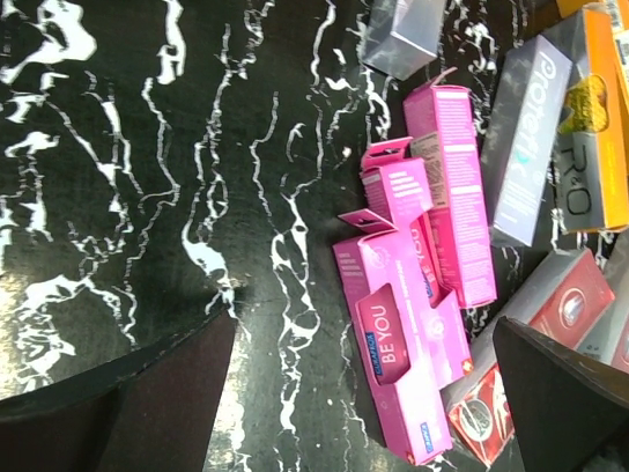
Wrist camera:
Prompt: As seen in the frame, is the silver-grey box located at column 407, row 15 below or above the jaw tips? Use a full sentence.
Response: The silver-grey box located at column 407, row 15 appears above the jaw tips in the frame.

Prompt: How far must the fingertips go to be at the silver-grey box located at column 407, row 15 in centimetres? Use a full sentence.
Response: The distance separating the silver-grey box located at column 407, row 15 from the fingertips is 23.4cm.

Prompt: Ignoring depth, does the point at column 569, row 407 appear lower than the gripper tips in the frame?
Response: Yes.

